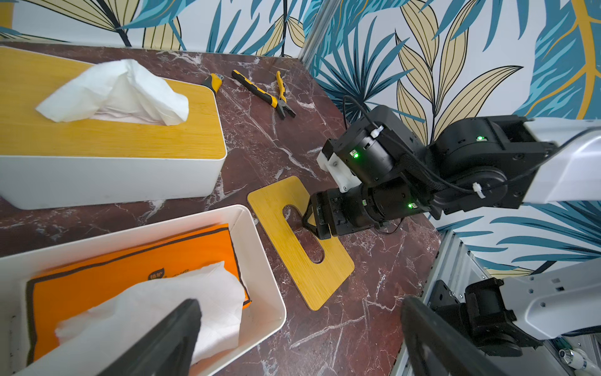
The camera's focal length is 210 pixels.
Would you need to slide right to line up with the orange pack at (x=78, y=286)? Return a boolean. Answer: false
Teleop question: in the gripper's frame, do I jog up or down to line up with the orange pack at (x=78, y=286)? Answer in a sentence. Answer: It's down in the gripper's frame.
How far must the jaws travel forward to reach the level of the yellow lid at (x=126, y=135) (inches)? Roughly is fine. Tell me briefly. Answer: Approx. 6 in.
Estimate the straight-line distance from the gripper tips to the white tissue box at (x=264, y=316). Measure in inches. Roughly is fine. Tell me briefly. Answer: roughly 7 in
